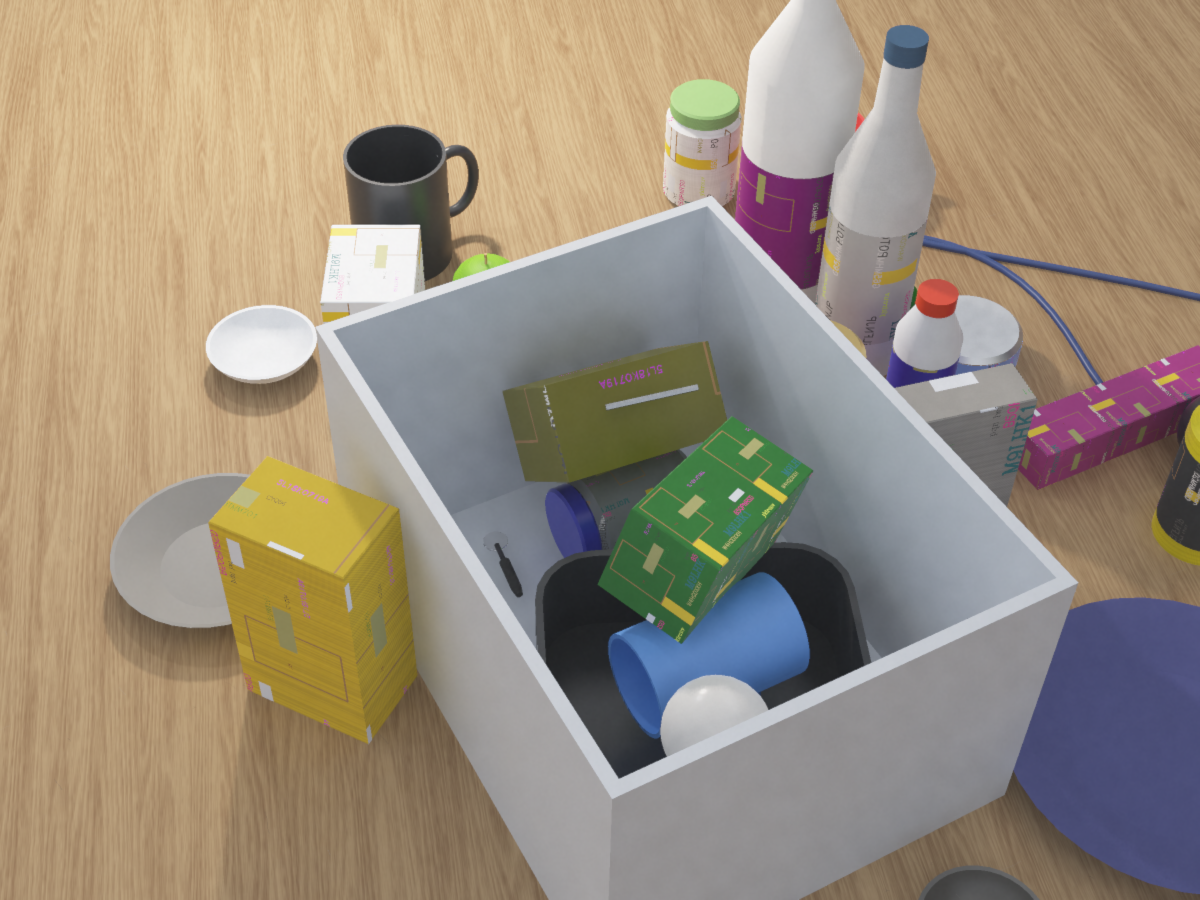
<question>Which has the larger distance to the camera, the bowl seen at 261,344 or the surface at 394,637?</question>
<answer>bowl seen at 261,344</answer>
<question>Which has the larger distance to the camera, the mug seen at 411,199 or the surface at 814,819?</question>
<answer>mug seen at 411,199</answer>
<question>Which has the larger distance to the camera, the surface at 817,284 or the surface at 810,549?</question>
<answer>surface at 817,284</answer>
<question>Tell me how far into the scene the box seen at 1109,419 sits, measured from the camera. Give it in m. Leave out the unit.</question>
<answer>1.29</answer>
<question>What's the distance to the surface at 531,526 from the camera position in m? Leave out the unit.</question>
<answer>1.25</answer>
